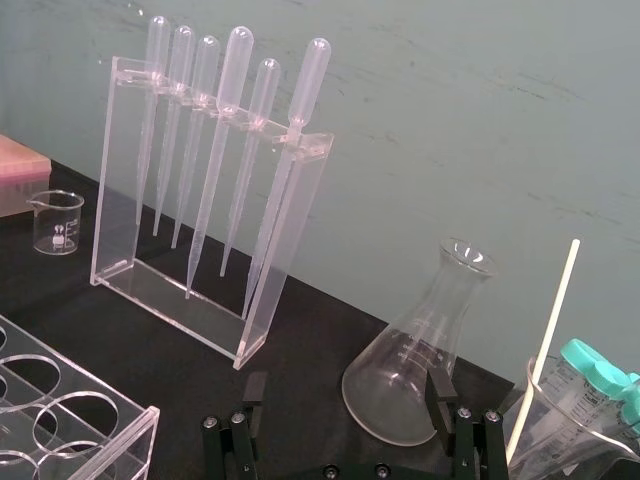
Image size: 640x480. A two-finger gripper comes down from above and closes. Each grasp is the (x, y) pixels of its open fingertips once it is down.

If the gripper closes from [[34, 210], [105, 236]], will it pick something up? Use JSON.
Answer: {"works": true}

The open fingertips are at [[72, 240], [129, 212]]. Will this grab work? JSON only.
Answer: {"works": false, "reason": "finger_hits_object"}

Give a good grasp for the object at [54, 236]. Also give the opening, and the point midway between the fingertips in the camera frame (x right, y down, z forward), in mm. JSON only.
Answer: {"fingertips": [[13, 226], [94, 228]], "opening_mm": 63, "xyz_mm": [-248, -17, 362]}

